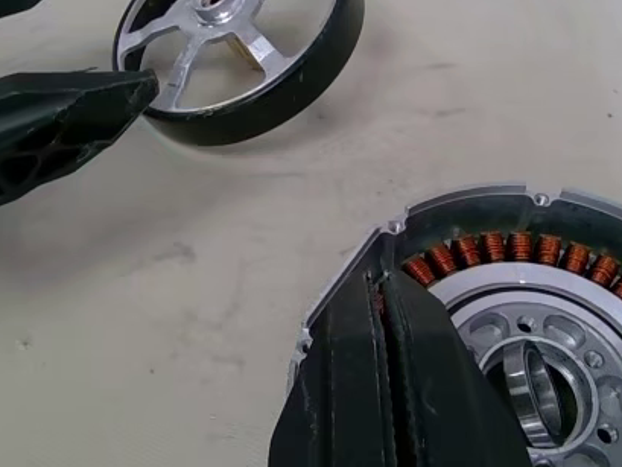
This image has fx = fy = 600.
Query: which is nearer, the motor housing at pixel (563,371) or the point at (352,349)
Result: point at (352,349)
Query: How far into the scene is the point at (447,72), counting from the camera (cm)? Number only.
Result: 18.5
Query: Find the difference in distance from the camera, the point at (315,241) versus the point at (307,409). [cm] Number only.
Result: 8.7
